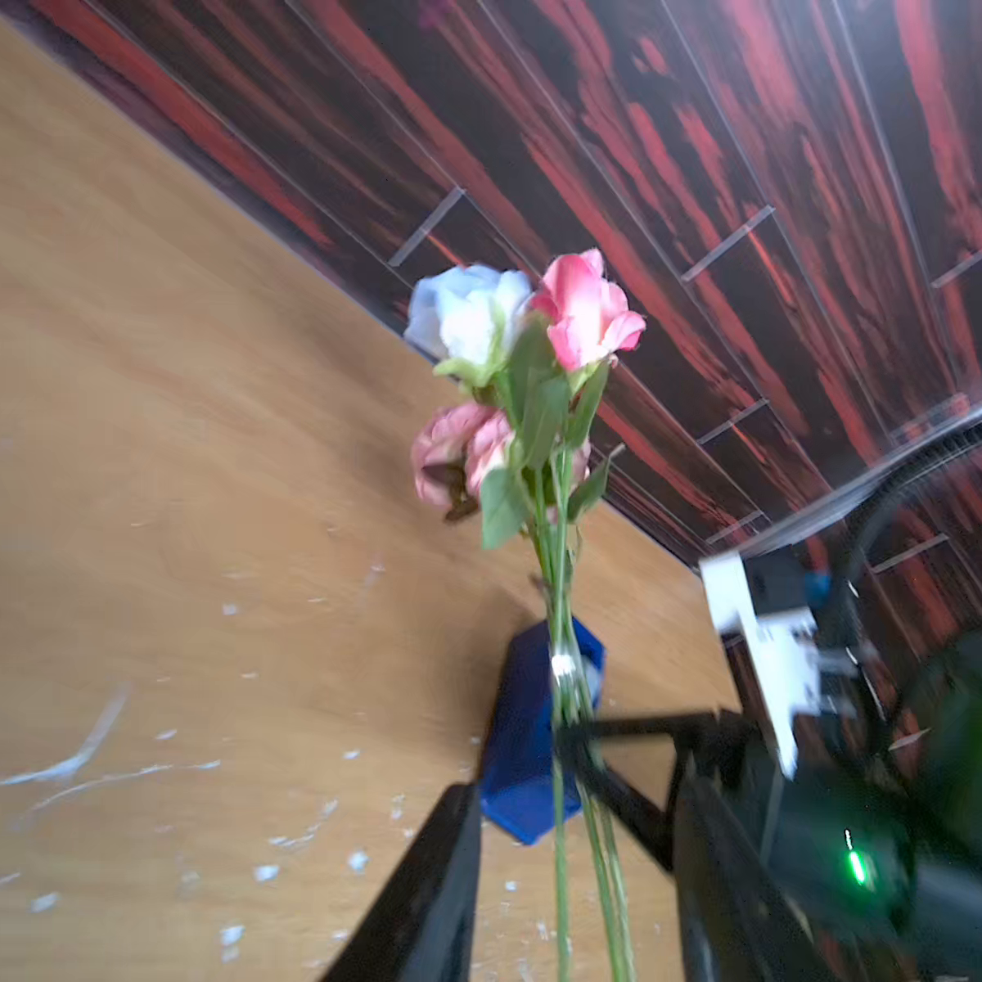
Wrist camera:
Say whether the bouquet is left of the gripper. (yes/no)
Yes
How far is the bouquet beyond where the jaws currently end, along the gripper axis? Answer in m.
0.239 m
